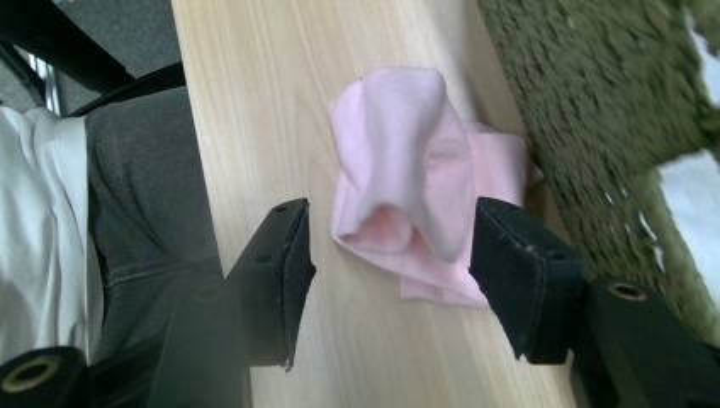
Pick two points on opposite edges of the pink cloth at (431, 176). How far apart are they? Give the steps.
Physical size: about 11.6 cm
Opposite edges: (431, 70), (431, 300)
Size in pixels = 300 - 70 = 230 px
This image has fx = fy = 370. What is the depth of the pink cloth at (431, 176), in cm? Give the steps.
Depth = focal length * physical size / size in pixels = 370 * 11.6 / 230 = 18.7 cm
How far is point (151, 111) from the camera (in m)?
0.333
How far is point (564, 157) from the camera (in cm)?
15.4
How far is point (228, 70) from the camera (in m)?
0.233
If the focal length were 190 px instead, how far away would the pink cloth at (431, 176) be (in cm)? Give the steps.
Depth = focal length * physical size / size in pixels = 190 * 11.6 / 230 = 9.6 cm
